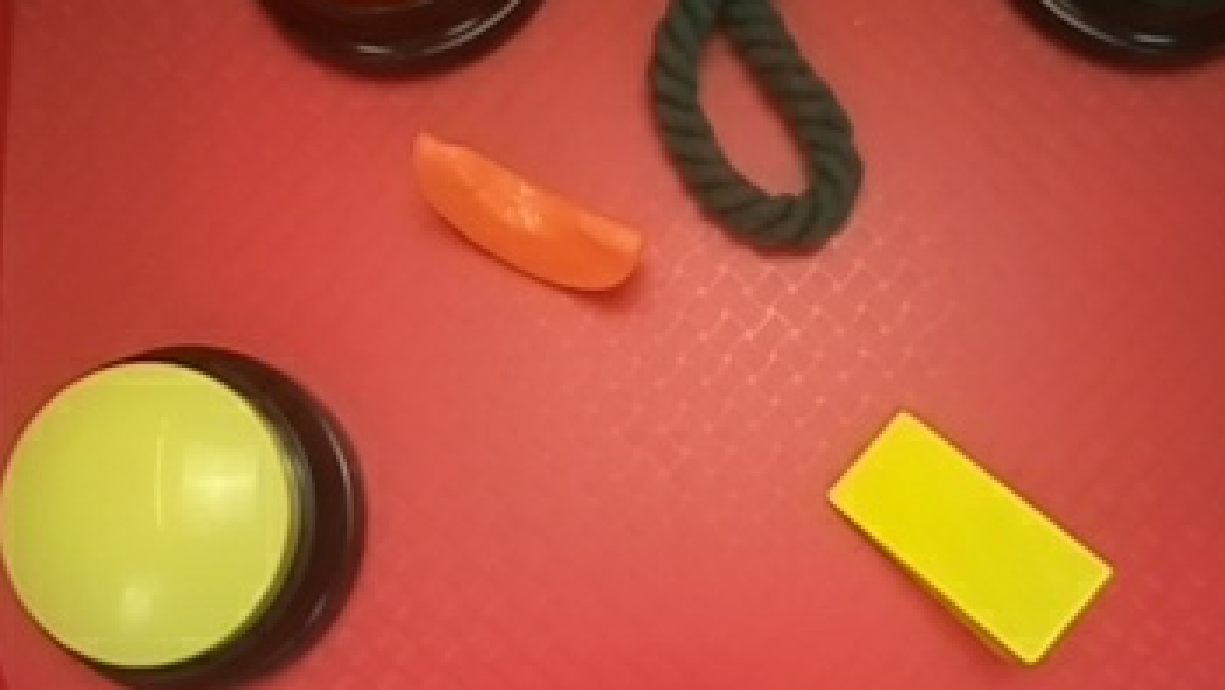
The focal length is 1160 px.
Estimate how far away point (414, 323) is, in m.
0.296
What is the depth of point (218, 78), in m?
0.299
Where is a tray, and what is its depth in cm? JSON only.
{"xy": [1195, 302], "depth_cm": 30.3}
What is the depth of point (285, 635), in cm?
27.6
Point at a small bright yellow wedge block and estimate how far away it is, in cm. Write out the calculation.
Location: (1016, 576)
Endpoints: (869, 450), (1068, 621)
Apparent size = √((1068 - 869)² + (621 - 450)²) = 262 px
Actual size ≈ 6.4 cm
Depth = focal length · actual size / apparent size = 1160 · 6.4 / 262 = 28.3 cm
